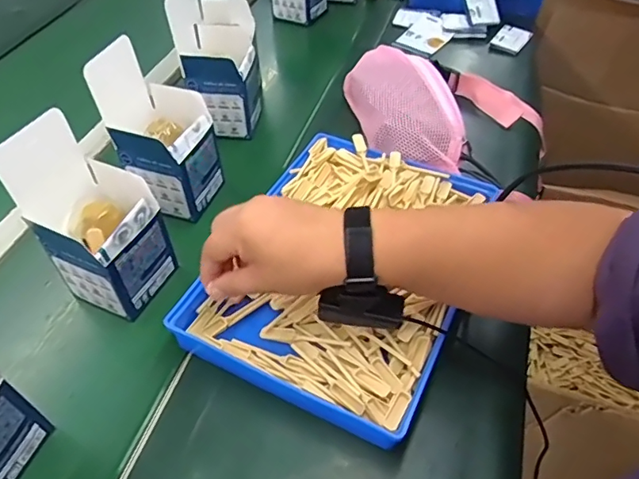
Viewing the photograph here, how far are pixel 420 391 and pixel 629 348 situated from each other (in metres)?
0.157

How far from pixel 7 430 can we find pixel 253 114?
1.553ft

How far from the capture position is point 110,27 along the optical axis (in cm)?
124.2

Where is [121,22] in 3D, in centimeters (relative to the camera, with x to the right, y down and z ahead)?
(-49.3, -54.0, 125.6)

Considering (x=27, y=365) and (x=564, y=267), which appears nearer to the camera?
(x=564, y=267)

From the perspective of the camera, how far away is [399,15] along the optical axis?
3.047 ft

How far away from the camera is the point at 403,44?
2.865 ft

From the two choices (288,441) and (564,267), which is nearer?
(564,267)

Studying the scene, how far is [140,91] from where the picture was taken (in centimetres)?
57.2

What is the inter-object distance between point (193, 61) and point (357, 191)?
0.888 ft

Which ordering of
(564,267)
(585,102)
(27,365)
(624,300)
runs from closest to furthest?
(624,300)
(564,267)
(27,365)
(585,102)

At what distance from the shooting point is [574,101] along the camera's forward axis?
3.225ft

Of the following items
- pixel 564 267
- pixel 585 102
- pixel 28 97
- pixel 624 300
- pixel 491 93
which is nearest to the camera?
pixel 624 300

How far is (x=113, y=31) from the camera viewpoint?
125.4cm

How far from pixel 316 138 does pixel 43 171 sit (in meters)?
0.316

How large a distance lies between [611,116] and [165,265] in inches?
34.62

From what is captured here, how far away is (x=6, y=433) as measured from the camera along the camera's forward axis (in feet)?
1.277

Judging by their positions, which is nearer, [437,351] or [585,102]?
[437,351]

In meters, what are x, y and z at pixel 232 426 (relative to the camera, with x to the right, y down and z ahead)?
(-0.075, 0.162, 0.437)

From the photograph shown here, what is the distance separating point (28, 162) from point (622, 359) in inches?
19.79

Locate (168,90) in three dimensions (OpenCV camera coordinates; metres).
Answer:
(-0.174, -0.172, 0.579)

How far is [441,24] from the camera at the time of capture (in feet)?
2.892

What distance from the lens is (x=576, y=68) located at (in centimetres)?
95.4
